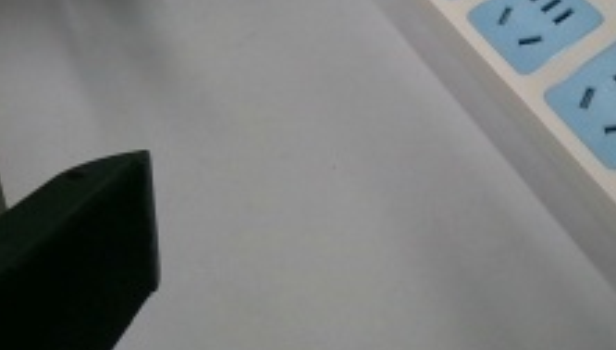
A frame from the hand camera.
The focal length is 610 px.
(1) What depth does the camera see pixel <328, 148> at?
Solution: 24.0 cm
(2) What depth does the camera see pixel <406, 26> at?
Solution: 24.8 cm
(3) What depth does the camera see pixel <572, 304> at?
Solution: 18.4 cm
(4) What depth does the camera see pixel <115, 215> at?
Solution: 8.5 cm
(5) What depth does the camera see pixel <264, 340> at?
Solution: 22.1 cm
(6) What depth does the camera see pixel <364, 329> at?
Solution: 20.8 cm
